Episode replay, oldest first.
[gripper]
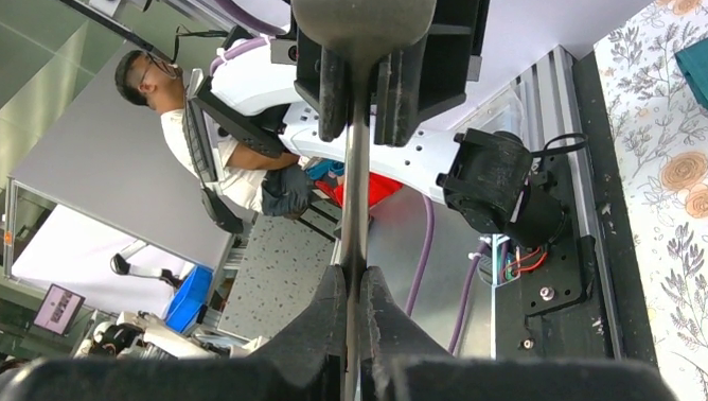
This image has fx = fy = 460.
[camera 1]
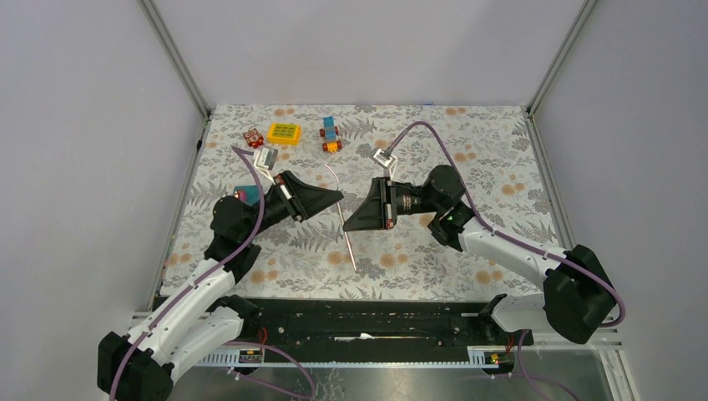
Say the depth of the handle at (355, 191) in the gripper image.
It's about 131 millimeters away.

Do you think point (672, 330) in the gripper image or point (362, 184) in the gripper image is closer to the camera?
The closer one is point (362, 184) in the gripper image.

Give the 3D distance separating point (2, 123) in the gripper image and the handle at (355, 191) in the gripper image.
Straight line: 4447 millimeters.

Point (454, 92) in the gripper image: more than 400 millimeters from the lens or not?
no

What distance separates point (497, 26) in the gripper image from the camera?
Roughly 661 millimeters from the viewpoint.

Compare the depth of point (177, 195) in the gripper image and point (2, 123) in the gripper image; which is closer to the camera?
Point (177, 195) in the gripper image is closer.

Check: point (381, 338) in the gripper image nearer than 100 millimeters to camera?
yes

